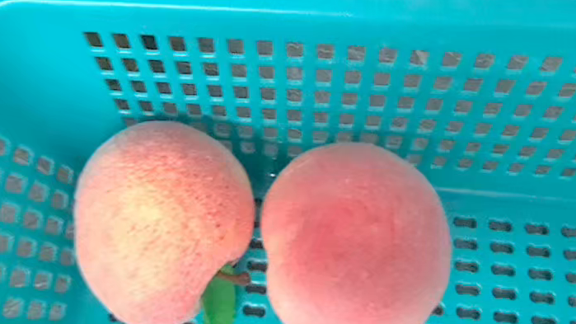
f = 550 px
<question>How wide is the leafed peach, for grasping purposes?
A. 11 cm
B. 4 cm
C. 6 cm</question>
<answer>C. 6 cm</answer>
<question>Estimate the distance that separates the basket at (323, 0) and the leafed peach at (162, 223).
A. 9 cm
B. 46 cm
C. 27 cm
D. 16 cm</question>
<answer>A. 9 cm</answer>
